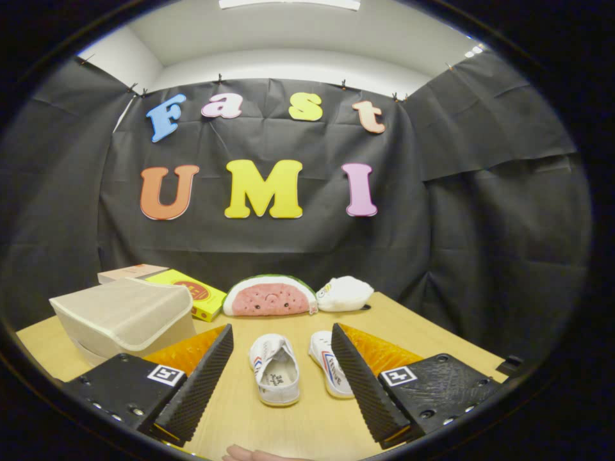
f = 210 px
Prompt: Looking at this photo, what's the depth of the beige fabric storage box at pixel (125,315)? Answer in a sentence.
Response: Relative to the camera, the beige fabric storage box at pixel (125,315) sits at a depth of 0.190 meters.

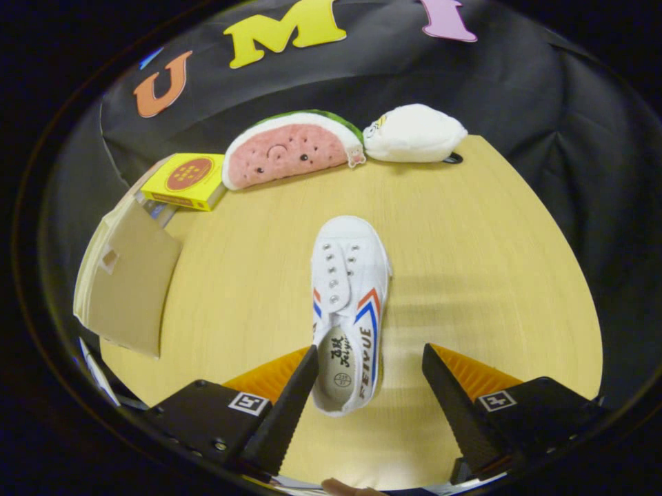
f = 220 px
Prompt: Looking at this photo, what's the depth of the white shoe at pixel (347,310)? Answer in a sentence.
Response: Relative to the camera, the white shoe at pixel (347,310) sits at a depth of 0.173 meters.

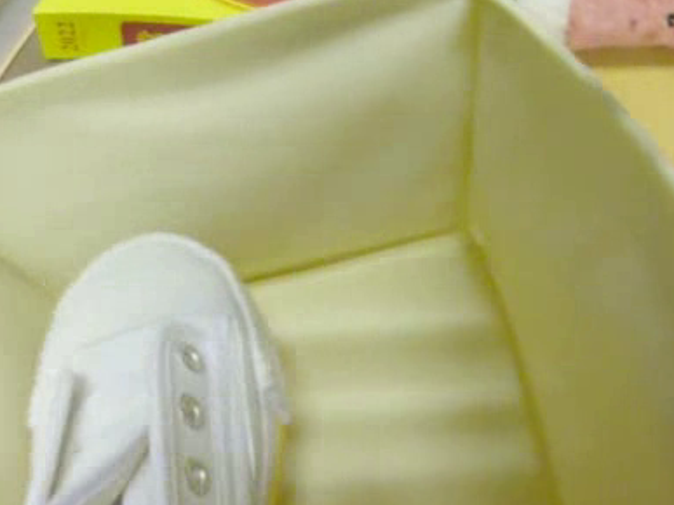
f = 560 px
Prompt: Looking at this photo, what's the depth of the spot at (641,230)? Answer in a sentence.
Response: Relative to the camera, the spot at (641,230) sits at a depth of 0.114 meters.

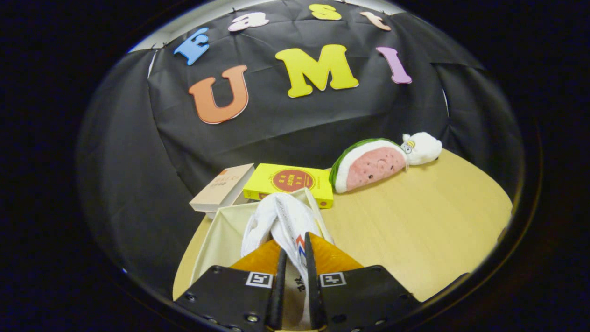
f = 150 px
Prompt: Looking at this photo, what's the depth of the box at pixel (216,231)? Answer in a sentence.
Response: Relative to the camera, the box at pixel (216,231) sits at a depth of 0.224 meters.

